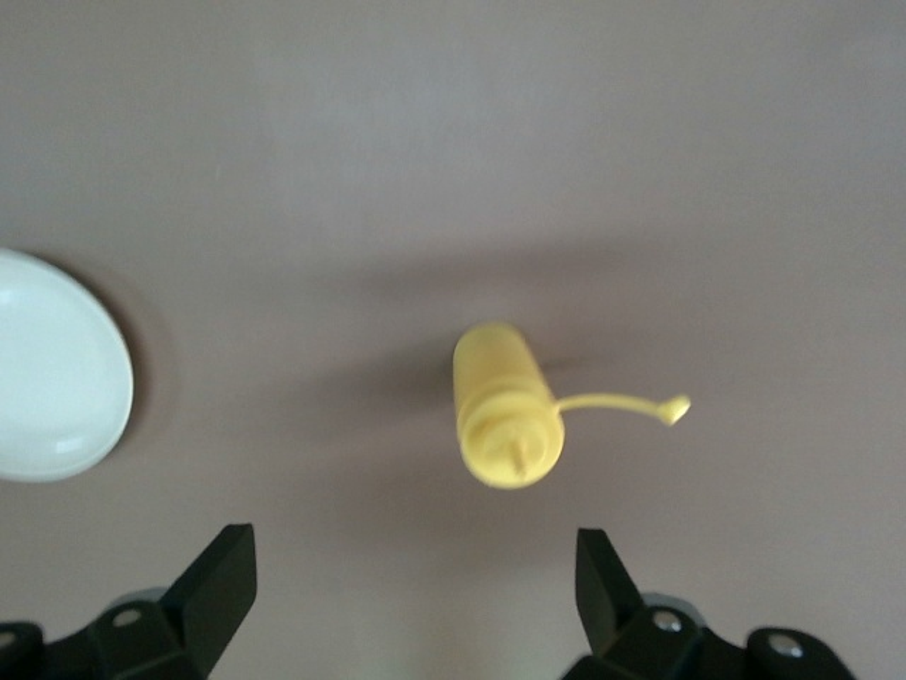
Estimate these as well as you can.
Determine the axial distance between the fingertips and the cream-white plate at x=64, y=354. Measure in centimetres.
31.1
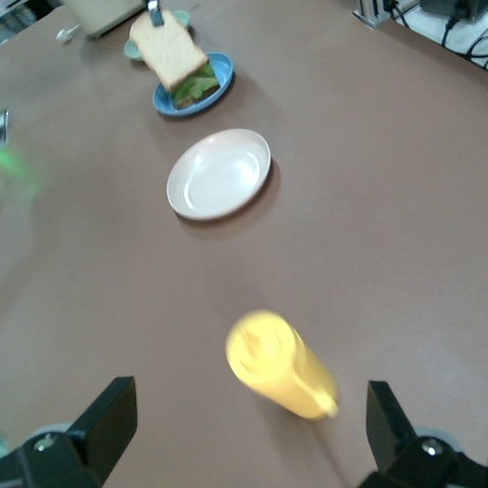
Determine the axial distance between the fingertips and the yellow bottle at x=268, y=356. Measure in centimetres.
15.0
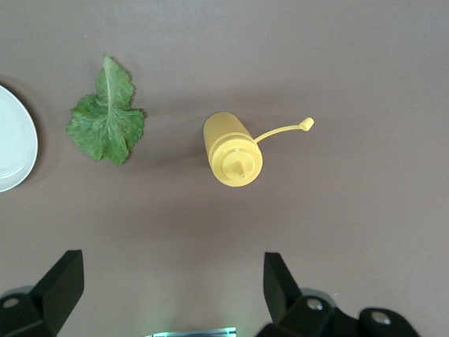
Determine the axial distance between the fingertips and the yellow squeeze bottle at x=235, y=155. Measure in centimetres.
19.7
